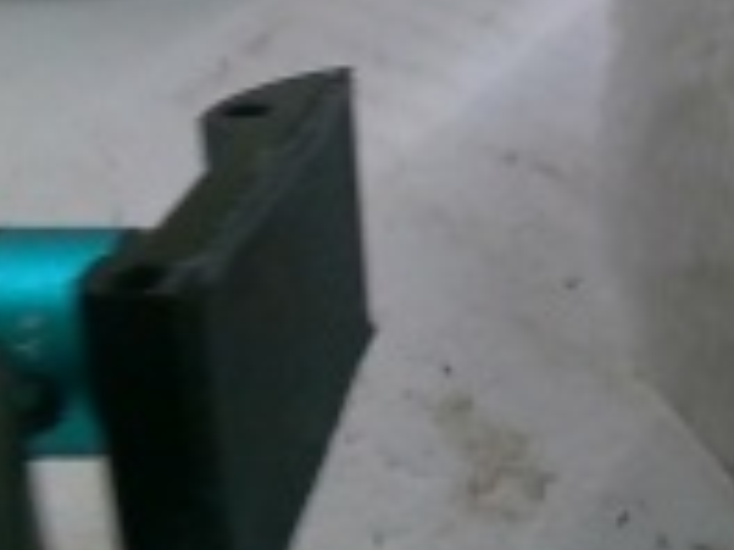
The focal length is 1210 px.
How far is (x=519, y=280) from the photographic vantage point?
0.201 metres

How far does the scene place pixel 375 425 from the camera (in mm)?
181

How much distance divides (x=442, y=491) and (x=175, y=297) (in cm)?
10.4

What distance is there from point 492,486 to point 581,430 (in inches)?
0.66

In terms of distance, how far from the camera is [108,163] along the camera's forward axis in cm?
21.5

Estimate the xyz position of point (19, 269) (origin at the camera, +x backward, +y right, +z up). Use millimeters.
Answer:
(-84, -22, 1)

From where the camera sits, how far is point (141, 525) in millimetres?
83

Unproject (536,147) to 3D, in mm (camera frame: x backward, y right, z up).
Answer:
(-224, 32, 24)

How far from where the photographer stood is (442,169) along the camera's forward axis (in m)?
0.219

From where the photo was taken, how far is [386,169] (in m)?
0.218

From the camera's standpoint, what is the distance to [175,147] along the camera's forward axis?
21.9 centimetres

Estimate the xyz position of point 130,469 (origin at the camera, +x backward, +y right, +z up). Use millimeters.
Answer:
(-82, -14, -12)

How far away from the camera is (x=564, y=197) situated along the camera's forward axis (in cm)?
21.5

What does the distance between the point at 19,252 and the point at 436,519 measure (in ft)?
0.320

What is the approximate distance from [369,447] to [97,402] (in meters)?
0.100

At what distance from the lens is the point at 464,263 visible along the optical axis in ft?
0.665

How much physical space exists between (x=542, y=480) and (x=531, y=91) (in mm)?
88

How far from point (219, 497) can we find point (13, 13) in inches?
7.15
